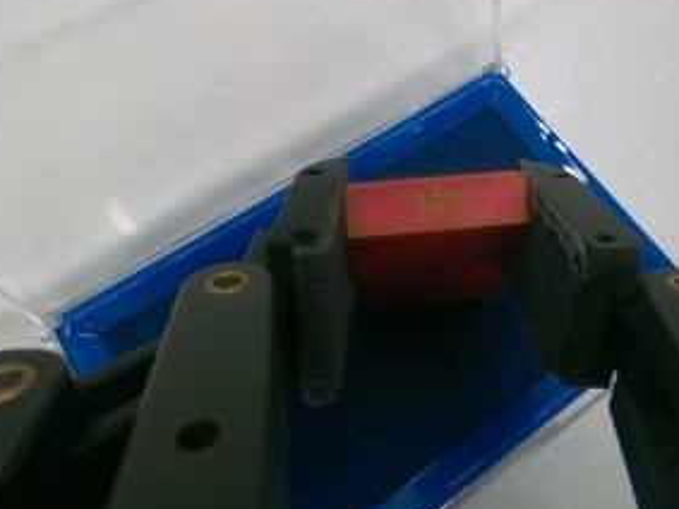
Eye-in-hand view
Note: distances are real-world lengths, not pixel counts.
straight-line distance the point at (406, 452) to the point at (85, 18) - 0.17m.
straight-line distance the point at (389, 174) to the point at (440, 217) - 0.04m.
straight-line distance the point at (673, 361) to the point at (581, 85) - 0.13m.
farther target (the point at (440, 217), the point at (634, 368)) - The point at (440, 217).
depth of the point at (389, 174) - 0.14m.
